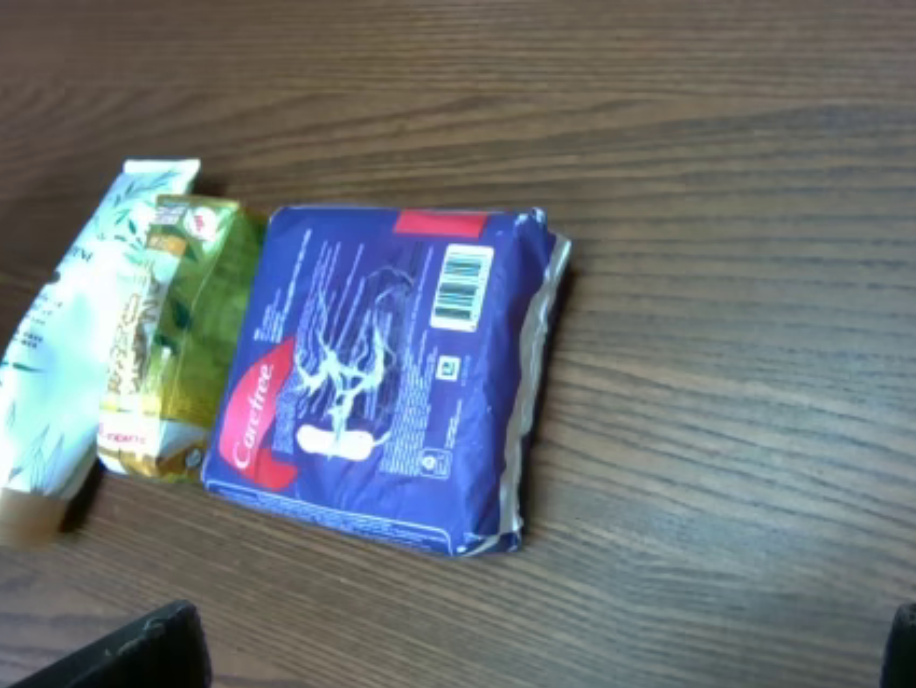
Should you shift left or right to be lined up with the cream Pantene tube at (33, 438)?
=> My answer: left.
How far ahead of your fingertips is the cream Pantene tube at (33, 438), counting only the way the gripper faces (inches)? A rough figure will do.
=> 8 inches in the pointing direction.
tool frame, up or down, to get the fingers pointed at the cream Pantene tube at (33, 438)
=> In the gripper's own frame, pointing straight at the cream Pantene tube at (33, 438) requires the gripper to move down.
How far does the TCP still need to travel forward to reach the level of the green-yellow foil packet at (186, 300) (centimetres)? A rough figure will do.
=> Around 23 centimetres to go.
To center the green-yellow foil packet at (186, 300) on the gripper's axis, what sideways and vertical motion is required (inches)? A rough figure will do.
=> It's 6 inches to the left and 1 inch down.
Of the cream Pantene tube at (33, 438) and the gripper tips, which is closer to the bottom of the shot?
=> The gripper tips are closer to the bottom edge than the cream Pantene tube at (33, 438).
